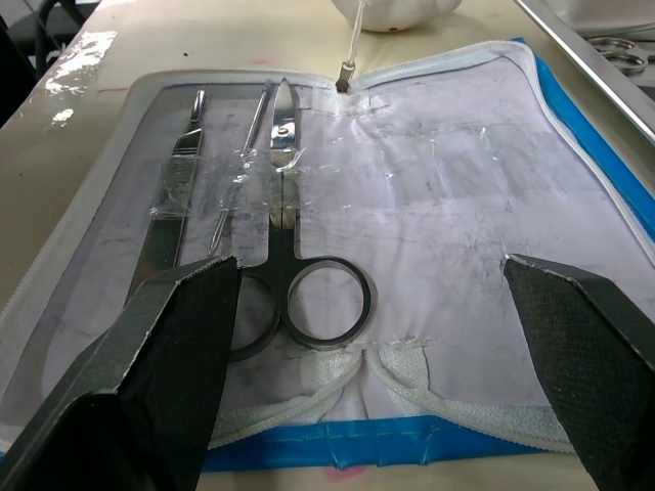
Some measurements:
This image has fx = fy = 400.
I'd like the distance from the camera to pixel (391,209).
118 mm

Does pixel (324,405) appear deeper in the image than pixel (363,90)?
No

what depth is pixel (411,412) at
83 mm

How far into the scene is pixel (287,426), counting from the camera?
83 mm

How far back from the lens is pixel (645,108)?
133 mm

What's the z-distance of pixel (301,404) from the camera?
85 mm

